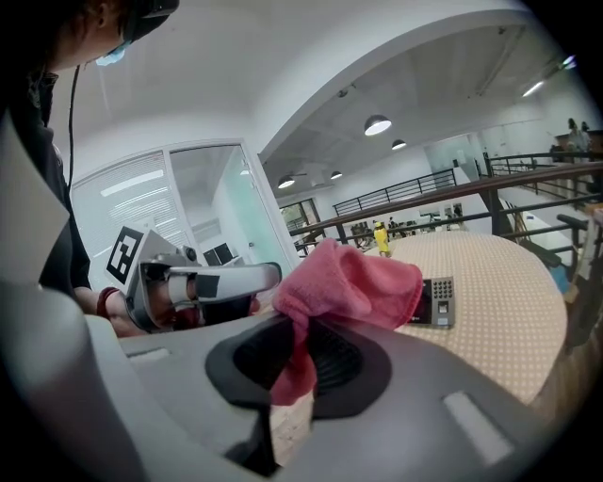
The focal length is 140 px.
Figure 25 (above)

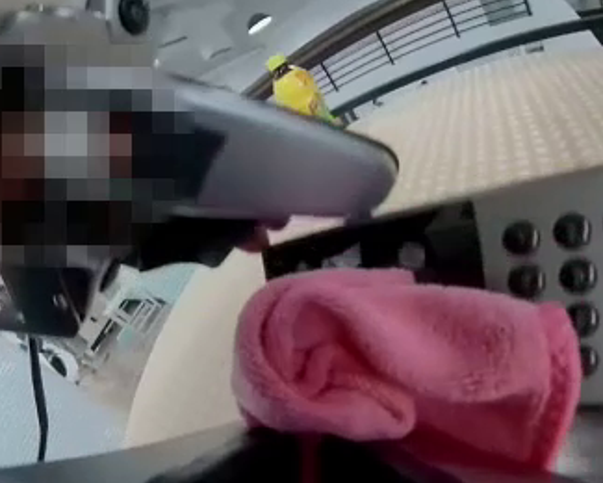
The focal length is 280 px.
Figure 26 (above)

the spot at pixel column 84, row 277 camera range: 102 millimetres
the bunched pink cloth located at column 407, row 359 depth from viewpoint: 81 millimetres
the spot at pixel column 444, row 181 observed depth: 291 millimetres
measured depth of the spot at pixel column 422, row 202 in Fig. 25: 920 millimetres
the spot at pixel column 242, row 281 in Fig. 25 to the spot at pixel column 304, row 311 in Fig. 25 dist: 71 millimetres
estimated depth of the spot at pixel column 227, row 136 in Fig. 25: 1613 millimetres
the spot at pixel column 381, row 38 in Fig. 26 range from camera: 5880 millimetres
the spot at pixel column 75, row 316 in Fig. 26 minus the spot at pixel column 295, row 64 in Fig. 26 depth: -803 millimetres
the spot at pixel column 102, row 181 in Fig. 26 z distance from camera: 76 millimetres
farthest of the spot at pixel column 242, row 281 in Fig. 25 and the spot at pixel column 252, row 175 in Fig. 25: The spot at pixel column 252, row 175 in Fig. 25
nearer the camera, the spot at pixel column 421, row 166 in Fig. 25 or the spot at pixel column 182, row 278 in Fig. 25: The spot at pixel column 182, row 278 in Fig. 25
